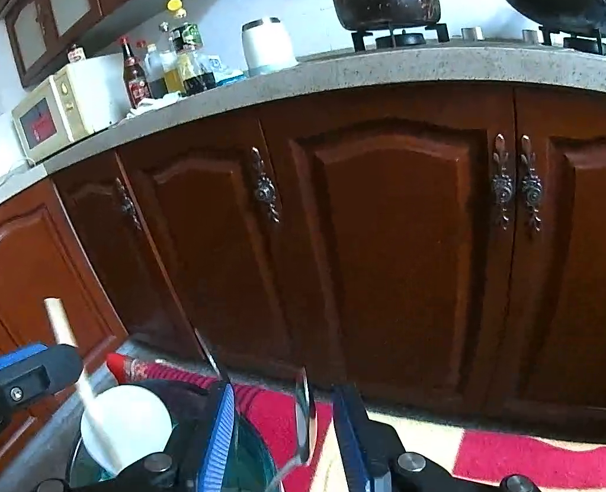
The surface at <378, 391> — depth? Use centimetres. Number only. 80.4
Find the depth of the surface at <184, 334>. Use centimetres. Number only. 103.4
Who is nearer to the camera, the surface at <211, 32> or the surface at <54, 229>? surface at <54, 229>
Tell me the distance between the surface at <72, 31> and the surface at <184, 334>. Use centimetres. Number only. 116.8
